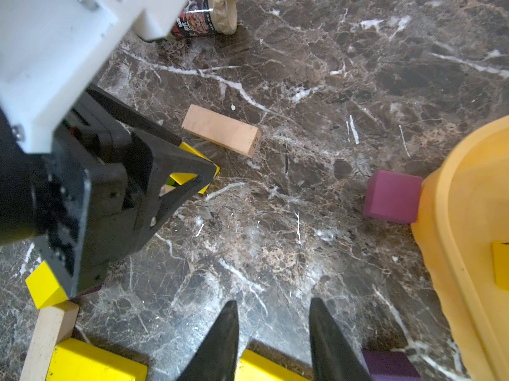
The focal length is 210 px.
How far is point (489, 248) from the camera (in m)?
0.156
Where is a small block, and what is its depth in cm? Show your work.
Location: (393, 189)
Edge pixels: (388, 220), (397, 173)
Size in the image = sqrt((397 - 388)^2 + (220 - 173)^2) = 48 px
Actual size ≈ 3.2 cm
Depth = focal length * actual size / size in the image = 210 * 3.2 / 48 = 14.0 cm
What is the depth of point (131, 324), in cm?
20.3
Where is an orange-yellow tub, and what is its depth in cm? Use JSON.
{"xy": [502, 192], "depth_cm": 15.9}
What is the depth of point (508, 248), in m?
0.142
